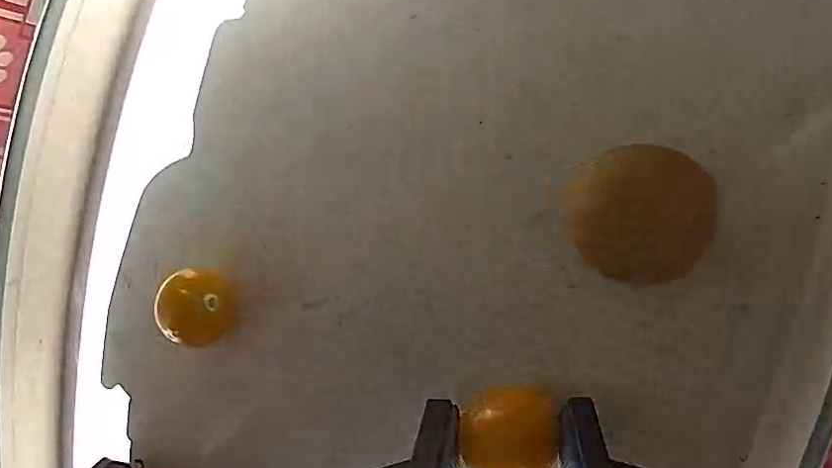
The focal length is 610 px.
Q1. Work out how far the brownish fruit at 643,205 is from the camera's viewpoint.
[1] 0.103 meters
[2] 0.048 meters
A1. 1

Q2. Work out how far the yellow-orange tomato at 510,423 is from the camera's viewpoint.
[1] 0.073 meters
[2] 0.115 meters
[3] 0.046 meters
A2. 2

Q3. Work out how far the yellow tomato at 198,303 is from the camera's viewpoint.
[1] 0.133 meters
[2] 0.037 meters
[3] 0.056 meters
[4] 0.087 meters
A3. 1

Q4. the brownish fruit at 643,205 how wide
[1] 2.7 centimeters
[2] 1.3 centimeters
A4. 1

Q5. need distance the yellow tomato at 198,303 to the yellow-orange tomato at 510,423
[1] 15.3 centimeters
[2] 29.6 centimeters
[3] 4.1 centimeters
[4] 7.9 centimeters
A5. 4

